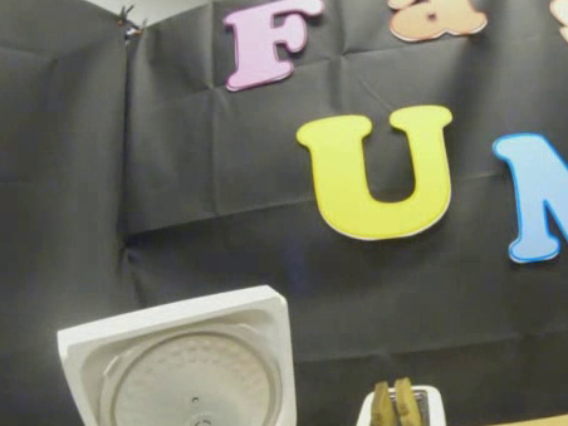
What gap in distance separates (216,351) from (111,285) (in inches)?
26.67

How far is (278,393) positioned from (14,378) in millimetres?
626

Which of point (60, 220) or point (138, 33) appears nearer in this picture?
point (60, 220)

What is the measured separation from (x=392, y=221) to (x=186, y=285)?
536mm

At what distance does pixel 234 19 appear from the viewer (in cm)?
106.7

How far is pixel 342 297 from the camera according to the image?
2.832 feet

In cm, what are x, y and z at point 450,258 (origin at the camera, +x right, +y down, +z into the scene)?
(35.5, 10.2, 80.0)

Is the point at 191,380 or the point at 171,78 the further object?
the point at 171,78

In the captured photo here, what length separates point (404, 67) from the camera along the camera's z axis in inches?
35.29

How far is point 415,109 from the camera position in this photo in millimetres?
867

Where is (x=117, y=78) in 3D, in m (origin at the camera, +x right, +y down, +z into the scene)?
(-0.522, -0.494, 1.118)

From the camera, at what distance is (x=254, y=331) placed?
42.1 centimetres

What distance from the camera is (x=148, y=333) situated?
351mm

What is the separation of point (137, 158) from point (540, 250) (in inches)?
41.63

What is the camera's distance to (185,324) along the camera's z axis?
374mm

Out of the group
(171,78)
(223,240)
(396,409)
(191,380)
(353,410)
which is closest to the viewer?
(191,380)

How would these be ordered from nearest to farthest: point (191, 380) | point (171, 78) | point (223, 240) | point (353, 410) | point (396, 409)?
point (191, 380) < point (396, 409) < point (353, 410) < point (223, 240) < point (171, 78)

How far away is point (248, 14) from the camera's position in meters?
1.058

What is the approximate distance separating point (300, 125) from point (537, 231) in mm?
610

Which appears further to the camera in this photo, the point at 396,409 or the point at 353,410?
the point at 353,410

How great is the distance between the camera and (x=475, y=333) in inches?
29.80

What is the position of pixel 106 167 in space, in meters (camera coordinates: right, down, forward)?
(-0.491, -0.160, 1.033)

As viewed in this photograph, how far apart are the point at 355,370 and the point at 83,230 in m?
0.770
